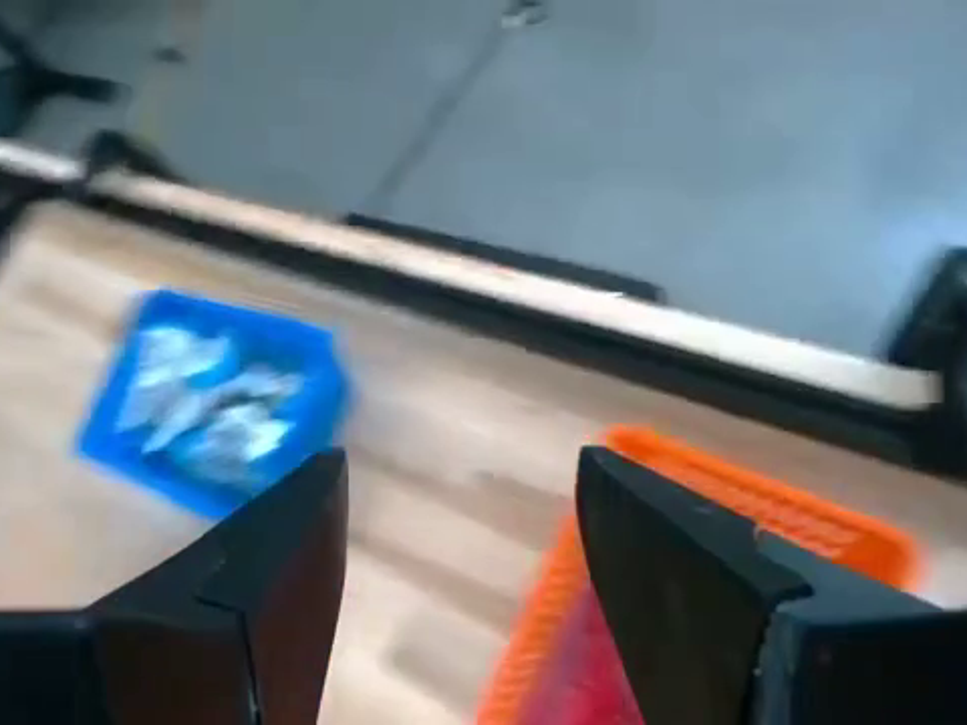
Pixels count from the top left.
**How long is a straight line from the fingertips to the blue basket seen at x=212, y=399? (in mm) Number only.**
301

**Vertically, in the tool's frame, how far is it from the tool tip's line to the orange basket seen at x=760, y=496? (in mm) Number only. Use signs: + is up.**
-80

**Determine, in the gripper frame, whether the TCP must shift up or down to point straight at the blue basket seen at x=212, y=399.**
down

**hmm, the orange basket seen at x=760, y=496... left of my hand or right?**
right

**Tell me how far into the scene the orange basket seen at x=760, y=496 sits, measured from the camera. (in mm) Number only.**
250

